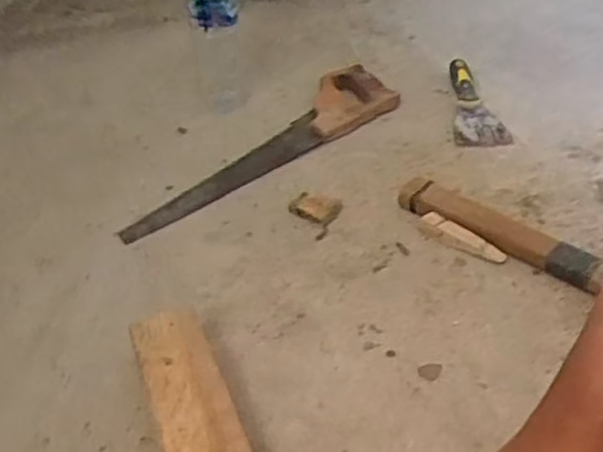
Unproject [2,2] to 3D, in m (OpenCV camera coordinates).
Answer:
(-0.460, -0.344, 1.044)

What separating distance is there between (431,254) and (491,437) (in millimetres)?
216

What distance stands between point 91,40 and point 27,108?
155 millimetres

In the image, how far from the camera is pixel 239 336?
2.029 feet

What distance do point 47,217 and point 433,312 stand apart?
422mm

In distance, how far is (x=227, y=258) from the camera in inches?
27.42

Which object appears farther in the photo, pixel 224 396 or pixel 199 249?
pixel 199 249

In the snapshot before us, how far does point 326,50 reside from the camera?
3.538ft

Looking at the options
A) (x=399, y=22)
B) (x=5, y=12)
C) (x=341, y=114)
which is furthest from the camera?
(x=399, y=22)

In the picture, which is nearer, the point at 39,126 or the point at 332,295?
the point at 332,295

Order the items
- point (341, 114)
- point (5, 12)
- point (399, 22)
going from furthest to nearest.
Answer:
point (399, 22)
point (5, 12)
point (341, 114)

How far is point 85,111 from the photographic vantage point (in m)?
0.91

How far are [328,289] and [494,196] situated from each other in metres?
0.24

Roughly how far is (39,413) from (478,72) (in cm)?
74.6

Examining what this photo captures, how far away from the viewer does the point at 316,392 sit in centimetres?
57.1

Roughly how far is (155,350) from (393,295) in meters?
0.24

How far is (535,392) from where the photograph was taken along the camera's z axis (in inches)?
22.05

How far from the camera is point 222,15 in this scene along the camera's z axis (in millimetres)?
842

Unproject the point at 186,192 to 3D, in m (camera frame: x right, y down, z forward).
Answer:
(-0.133, -0.039, 0.785)

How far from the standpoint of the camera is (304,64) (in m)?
1.05

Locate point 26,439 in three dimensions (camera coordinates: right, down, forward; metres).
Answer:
(-0.218, 0.170, 0.536)

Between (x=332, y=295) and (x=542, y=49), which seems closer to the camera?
(x=332, y=295)

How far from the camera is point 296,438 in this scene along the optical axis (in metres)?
0.53
